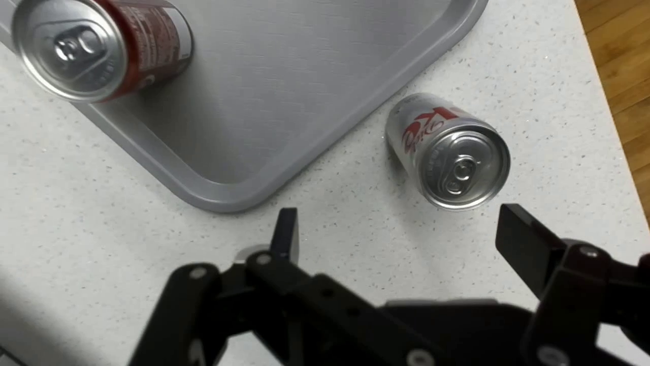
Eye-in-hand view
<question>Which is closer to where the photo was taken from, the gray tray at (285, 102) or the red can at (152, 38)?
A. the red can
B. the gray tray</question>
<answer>A. the red can</answer>
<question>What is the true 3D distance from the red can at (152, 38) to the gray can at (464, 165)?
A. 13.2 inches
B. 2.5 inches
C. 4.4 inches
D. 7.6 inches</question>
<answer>D. 7.6 inches</answer>
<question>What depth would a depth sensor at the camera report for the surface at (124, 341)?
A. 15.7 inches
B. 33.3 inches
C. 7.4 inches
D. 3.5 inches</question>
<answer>A. 15.7 inches</answer>
